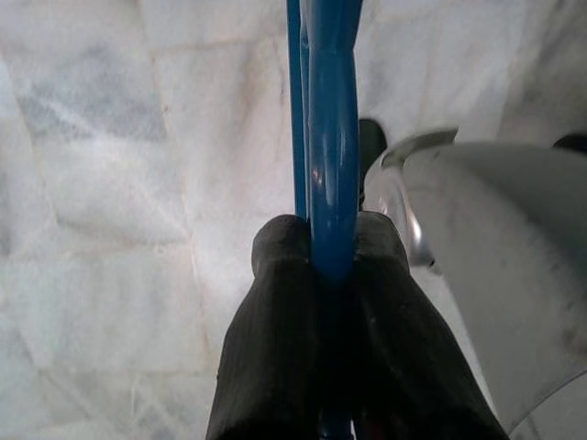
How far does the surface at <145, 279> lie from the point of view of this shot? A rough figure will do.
66 centimeters
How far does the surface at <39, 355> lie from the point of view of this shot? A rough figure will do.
73 centimeters
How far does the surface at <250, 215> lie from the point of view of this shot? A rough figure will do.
60 centimeters
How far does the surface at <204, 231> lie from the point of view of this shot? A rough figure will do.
62 centimeters
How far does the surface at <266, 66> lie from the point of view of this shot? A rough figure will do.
54 centimeters
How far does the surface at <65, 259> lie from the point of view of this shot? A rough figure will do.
66 centimeters
